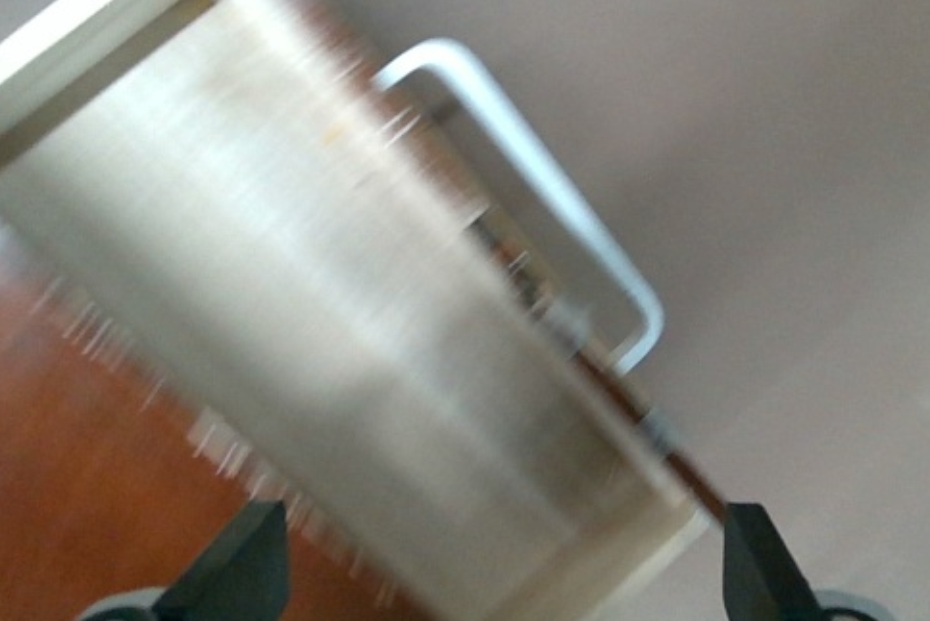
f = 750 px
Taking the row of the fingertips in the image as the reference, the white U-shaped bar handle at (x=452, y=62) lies above it.
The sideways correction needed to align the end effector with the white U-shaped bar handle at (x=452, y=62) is 3.1 cm to the left.
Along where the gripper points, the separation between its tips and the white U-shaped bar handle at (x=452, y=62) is 15.1 cm.
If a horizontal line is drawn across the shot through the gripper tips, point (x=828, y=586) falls below it.
